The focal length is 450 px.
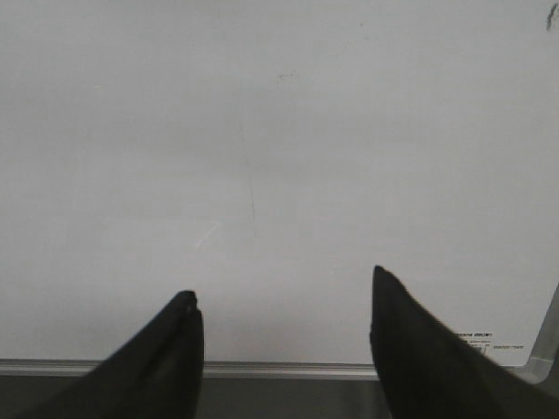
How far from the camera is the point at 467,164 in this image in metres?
0.303

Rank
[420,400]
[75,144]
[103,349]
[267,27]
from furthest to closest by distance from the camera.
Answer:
[103,349]
[75,144]
[267,27]
[420,400]

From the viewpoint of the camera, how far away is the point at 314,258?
341mm

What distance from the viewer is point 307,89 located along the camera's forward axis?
0.917 ft

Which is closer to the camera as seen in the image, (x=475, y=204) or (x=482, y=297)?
(x=475, y=204)

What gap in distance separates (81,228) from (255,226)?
12.6 cm

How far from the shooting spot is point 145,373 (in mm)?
77

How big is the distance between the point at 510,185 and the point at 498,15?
113 millimetres

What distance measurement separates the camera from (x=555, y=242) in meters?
0.334

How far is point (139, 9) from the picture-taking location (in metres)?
0.259

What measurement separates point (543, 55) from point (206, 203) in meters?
0.233

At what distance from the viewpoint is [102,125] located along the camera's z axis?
0.958 ft

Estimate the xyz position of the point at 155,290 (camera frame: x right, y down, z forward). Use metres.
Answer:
(-0.097, 0.063, 0.356)

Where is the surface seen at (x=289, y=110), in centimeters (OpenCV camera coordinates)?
(0.6, -6.3, 28.6)

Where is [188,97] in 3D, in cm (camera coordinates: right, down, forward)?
(-5.7, -7.1, 28.3)

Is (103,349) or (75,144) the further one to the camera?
(103,349)

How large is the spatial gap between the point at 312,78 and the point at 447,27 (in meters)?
0.083

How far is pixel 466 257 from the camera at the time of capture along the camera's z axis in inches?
13.39

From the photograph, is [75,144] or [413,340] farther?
[75,144]

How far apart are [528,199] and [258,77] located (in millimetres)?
205

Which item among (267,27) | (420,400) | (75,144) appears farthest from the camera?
(75,144)

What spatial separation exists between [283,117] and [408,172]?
0.094 meters

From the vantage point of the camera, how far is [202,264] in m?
0.344
